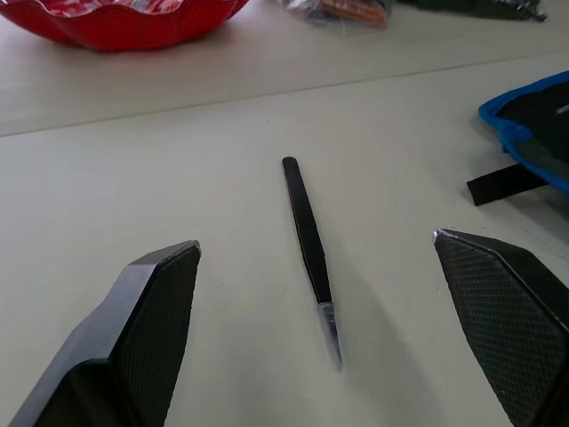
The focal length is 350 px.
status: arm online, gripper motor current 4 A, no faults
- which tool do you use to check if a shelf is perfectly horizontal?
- A spirit level
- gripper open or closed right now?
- The gripper is open, with its two jaws spread well apart.
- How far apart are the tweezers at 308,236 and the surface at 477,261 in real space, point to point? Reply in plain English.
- 9.5 cm
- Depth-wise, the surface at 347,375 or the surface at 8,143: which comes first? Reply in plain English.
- The surface at 347,375 is closest.
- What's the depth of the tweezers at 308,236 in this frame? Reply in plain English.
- The tweezers at 308,236 sits about 16.9 cm away.
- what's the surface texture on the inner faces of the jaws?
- They have a fine, grid-like texture.
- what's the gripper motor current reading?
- The gripper motor current is 4 A.
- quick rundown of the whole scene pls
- A slim black tool with a pointed metallic tip lies on a pale surface, between two dark gripper jaws. A shiny red bowl-like item and a clear plastic bag sit at the top, next to a dark item at the top right. A dark fabric item with blue edging and a black strap is at the right.
